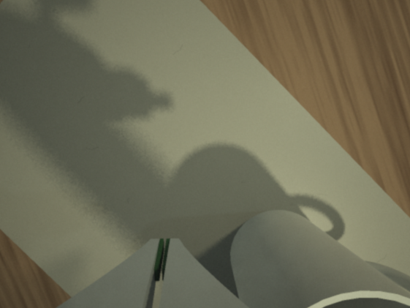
Along the camera's viewing axis, the mug at (318, 276) is 4.2 inches out.
Along the camera's viewing axis, the spot at pixel (35, 4) is 7.6 inches out.
Along the camera's viewing axis, the spot at pixel (163, 188) is 8.0 inches out.
Along the camera's viewing axis, the spot at pixel (336, 272) is 4.2 inches out.
Along the camera's viewing axis, the spot at pixel (169, 48) is 7.8 inches out.
Along the camera's viewing axis, the spot at pixel (377, 68) is 7.9 inches out.
The camera sees the spot at pixel (90, 179) at a depth of 7.9 inches.
The distance separating the spot at pixel (377, 68) and the mug at (318, 276) is roughly 7.5 inches.
